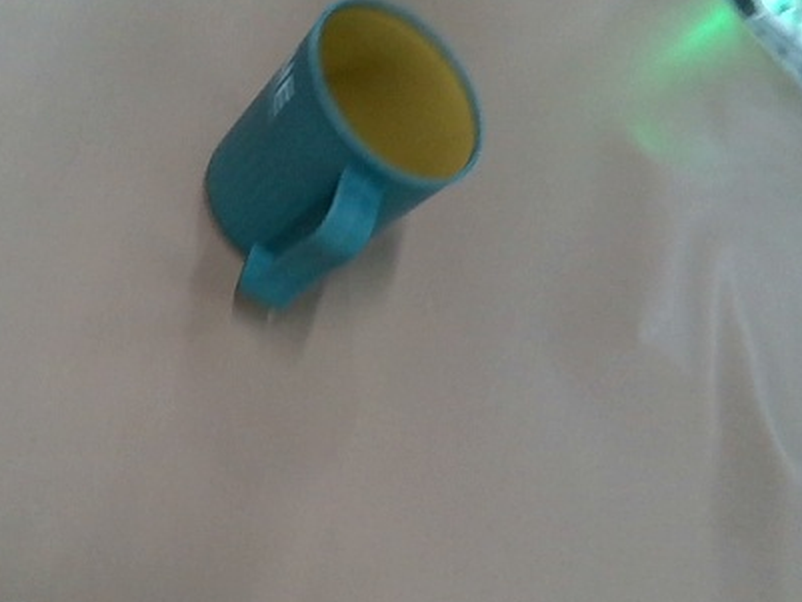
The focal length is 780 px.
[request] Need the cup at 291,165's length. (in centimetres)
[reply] 11.9 centimetres.
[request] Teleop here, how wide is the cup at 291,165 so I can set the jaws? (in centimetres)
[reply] I'd put it at 7.1 centimetres.
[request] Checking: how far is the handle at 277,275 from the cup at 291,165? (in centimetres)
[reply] 4.2 centimetres
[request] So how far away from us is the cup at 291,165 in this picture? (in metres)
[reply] That's 0.290 metres.
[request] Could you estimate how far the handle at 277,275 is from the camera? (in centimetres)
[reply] 30.2 centimetres from the camera.
